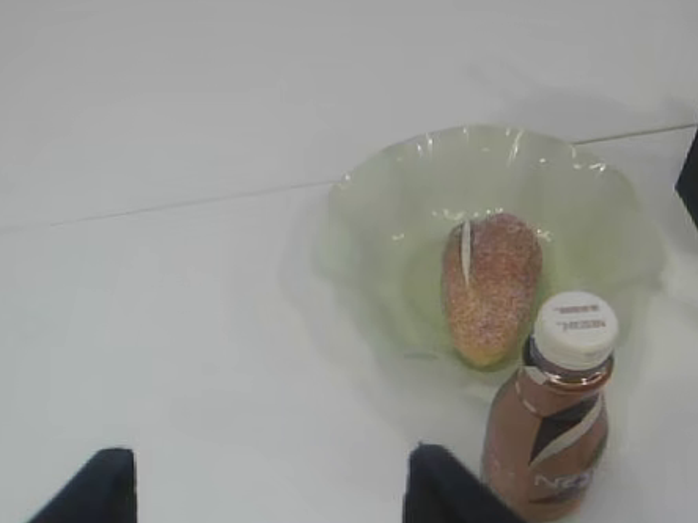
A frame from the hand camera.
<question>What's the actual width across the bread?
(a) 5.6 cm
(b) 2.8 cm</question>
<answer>a</answer>
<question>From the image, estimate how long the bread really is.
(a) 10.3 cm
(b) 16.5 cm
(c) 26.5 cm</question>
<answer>a</answer>
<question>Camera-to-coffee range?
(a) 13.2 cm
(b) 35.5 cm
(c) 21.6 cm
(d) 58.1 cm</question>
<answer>b</answer>
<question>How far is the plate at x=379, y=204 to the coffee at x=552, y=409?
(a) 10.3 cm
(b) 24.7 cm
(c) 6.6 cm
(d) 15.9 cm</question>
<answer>b</answer>
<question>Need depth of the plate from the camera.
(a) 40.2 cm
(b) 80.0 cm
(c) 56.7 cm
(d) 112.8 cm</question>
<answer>c</answer>
